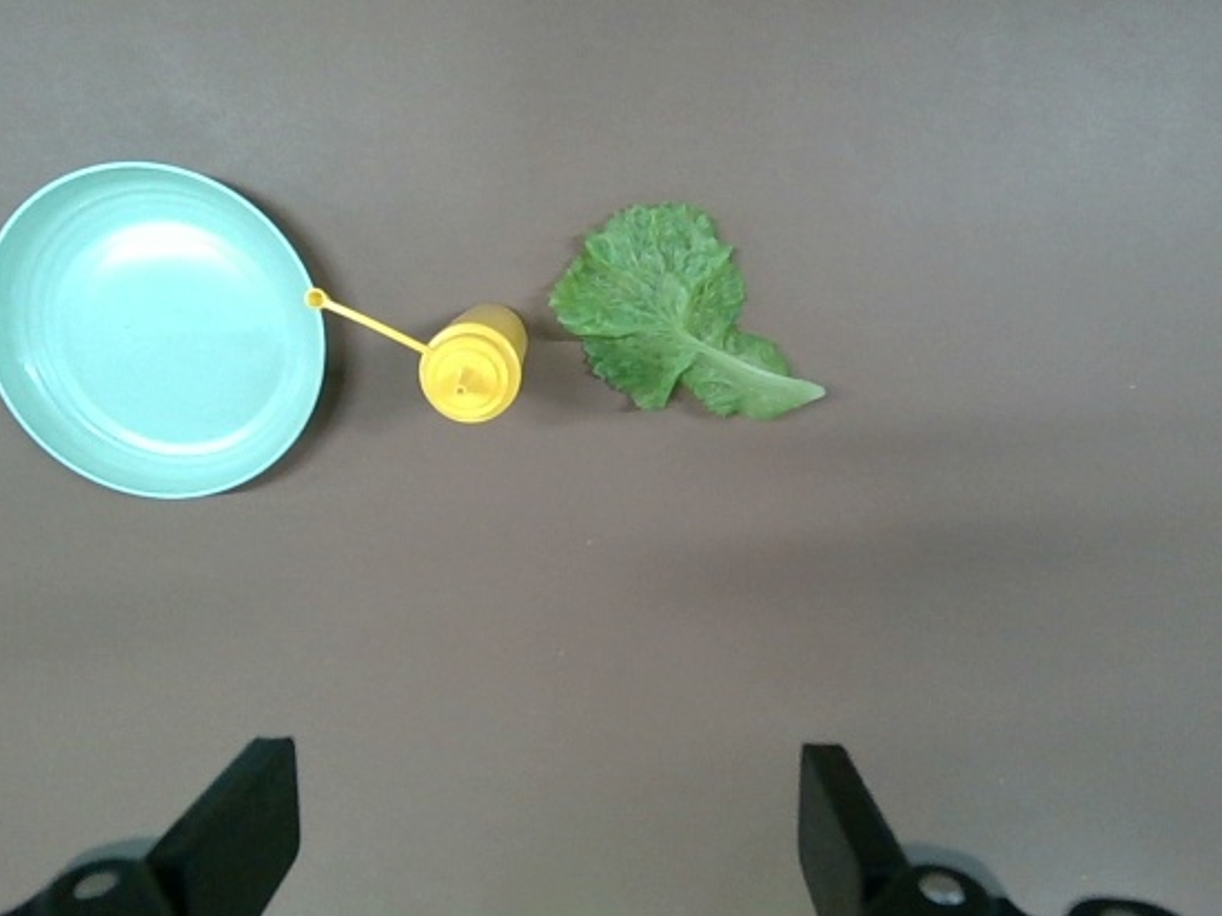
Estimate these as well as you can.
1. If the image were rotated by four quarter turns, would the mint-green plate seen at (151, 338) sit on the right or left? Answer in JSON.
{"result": "left"}
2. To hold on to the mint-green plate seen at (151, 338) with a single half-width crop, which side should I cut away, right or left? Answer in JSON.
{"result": "right"}
